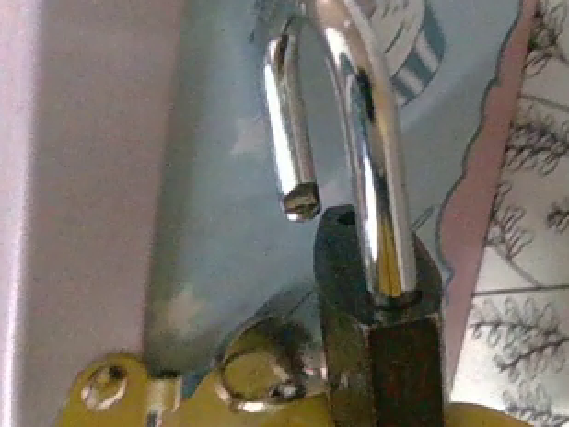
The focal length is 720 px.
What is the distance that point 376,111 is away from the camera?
0.247 feet

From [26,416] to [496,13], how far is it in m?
0.085

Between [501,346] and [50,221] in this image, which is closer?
[50,221]

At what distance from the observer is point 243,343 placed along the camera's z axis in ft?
0.352

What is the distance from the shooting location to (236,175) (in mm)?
97

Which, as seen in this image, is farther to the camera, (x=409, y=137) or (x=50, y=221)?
(x=409, y=137)

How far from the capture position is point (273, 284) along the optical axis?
106 millimetres

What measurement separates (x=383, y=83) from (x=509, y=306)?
2.21 inches

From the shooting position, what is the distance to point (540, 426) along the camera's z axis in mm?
112

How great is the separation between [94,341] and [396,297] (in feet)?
0.132

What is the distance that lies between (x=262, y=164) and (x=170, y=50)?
0.067 feet

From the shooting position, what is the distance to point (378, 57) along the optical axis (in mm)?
76

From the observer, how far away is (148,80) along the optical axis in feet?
0.281

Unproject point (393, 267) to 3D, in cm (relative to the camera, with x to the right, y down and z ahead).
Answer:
(1.2, 0.6, 7.7)

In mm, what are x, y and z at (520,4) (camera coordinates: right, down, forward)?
(36, -32, 106)

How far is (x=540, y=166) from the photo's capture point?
10.8 cm

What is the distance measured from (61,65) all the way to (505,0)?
0.212 feet

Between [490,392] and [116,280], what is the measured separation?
66mm

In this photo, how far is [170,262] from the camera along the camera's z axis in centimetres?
9.7

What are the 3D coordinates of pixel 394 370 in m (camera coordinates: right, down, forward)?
(0.012, 0.017, 0.077)
